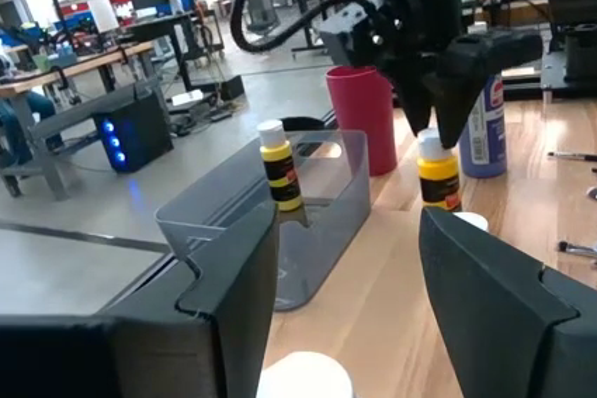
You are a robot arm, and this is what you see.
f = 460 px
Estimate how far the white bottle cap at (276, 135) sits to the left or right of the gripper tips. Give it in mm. 39 millimetres left
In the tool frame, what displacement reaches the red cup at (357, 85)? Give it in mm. 39 millimetres right, 45 millimetres down, 411 millimetres forward
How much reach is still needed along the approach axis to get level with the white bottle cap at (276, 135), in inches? 10 inches
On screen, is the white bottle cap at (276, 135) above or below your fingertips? above
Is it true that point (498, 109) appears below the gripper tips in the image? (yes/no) no
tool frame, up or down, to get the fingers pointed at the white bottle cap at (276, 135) down
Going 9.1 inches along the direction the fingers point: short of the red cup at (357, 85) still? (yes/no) yes
